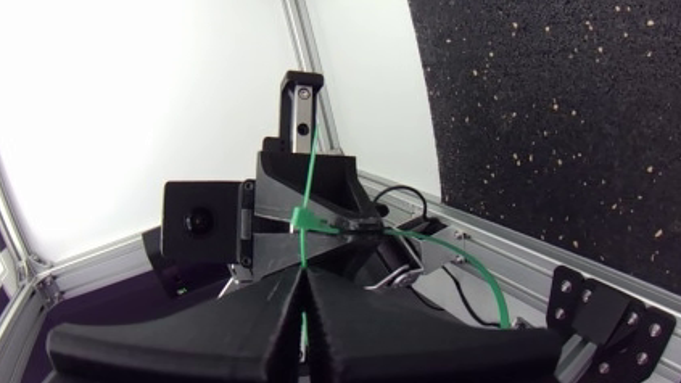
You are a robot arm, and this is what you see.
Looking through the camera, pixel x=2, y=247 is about 0.519 m away.
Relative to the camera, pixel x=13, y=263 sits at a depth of 0.529 m.
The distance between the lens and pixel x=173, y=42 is 0.654 m.
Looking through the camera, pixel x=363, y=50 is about 0.606 m away.
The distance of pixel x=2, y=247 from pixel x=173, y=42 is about 0.585 m.
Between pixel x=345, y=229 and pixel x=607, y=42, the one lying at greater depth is pixel x=607, y=42.
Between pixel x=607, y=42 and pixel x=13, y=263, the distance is 1.000 m.
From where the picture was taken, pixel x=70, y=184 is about 0.614 m away.
